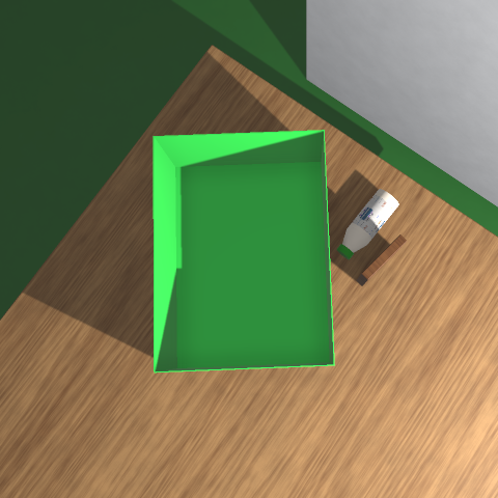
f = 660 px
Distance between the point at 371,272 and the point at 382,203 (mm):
152
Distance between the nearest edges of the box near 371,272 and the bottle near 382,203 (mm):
31
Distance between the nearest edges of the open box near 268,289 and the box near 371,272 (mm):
53
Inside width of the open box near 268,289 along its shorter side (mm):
274
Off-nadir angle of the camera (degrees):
10
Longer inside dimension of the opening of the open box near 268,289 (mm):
374
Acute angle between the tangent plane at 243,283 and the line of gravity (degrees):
90
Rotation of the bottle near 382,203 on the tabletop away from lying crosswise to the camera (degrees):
51
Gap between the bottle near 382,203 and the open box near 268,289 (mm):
18
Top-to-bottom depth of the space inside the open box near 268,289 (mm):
177
